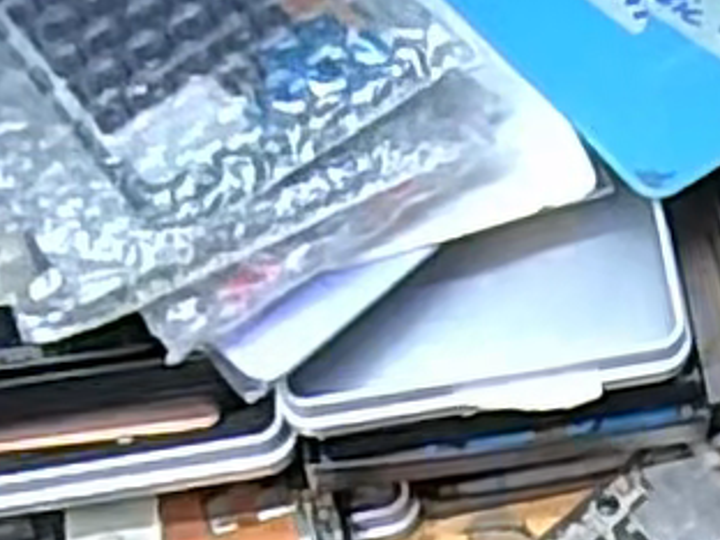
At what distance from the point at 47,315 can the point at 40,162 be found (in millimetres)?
33

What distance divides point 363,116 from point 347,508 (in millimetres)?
122

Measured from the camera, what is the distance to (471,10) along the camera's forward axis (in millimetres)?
381

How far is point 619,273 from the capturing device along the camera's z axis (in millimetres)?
367

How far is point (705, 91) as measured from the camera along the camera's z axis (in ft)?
1.184

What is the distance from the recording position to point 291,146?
1.044ft

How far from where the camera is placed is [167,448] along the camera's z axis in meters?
0.372

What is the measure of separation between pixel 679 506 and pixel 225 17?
0.168m

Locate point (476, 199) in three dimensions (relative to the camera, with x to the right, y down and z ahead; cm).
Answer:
(2.8, -1.7, 35.1)

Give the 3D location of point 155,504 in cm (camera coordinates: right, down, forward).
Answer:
(-5.2, 6.2, 39.5)

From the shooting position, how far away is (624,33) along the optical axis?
1.229 feet

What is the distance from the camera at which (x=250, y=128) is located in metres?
0.319

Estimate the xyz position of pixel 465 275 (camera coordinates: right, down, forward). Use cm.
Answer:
(2.7, 0.1, 36.7)

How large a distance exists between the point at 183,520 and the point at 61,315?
0.095 m

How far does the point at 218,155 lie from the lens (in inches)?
12.47

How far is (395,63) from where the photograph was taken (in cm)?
32.5
